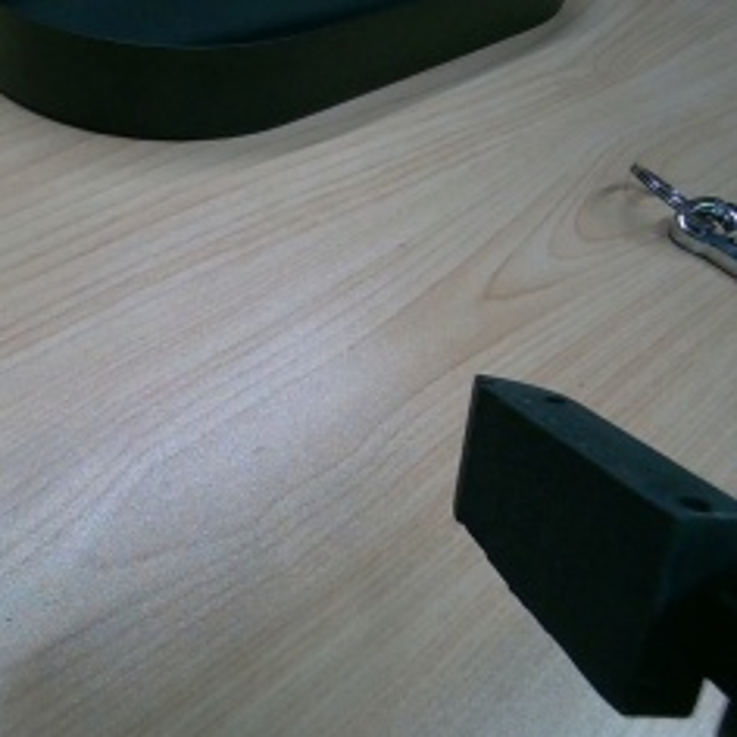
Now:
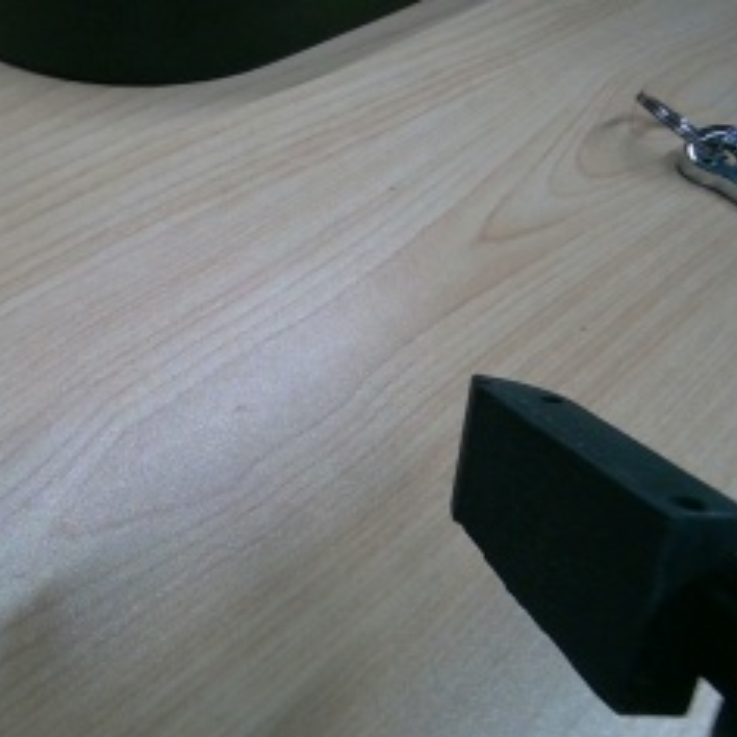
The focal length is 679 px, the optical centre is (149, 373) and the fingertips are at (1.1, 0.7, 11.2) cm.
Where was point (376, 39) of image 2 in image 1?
[386, 103]
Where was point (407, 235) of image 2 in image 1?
[416, 291]
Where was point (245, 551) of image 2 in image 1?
[264, 585]
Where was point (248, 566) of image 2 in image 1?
[267, 600]
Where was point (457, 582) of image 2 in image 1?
[464, 621]
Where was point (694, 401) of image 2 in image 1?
[686, 456]
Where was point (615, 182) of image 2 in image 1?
[611, 246]
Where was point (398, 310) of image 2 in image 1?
[408, 361]
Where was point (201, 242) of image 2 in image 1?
[223, 290]
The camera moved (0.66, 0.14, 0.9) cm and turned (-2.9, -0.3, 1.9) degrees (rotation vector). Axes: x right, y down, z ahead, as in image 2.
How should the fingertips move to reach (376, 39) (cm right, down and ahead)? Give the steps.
Same point in image 1: (386, 103)
Lens distortion: small, but the parallax is too slight for a reliable depth
Estimated depth: about 22.9 cm
Right of the camera = (x - centre x) * depth / focal length = (376 - 149) * 22.9 / 679 = 7.7 cm
Down from the camera = (y - centre y) * depth / focal length = (39 - 373) * 22.9 / 679 = -11.3 cm
Offset = (right, down, depth) - fingertips = (7.7, -11.3, 22.9) - (1.1, 0.7, 11.2) = (6.6, -12.0, 11.7) cm
Would the fingertips close on that exact spot? no
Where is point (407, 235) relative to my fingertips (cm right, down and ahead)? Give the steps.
Same point in image 1: (416, 291)
Lens distortion: small
Corrected for the turn = (416, 291) rotated by (2.9, 0.3, -1.9) degrees = (419, 247)
Parallax in x = 419 - 407 = 12 px
Pixels from centre = 419 - 149 = 270 px
Depth = (focal length * move right - pixels from centre * move ahead) / parallax = (679 * 0.66 - 270 * 0.9) / 12 = (448.14 - 243) / 12 = 205.14 / 12 = 17.1 cm
Right of the camera = (x - centre x) * depth / focal length = (407 - 149) * 17.1 / 679 = 6.5 cm
Down from the camera = (y - centre y) * depth / focal length = (235 - 373) * 17.1 / 679 = -3.5 cm
Offset = (right, down, depth) - fingertips = (6.5, -3.5, 17.1) - (1.1, 0.7, 11.2) = (5.4, -4.2, 5.9) cm
Would the fingertips close on that exact spot? no
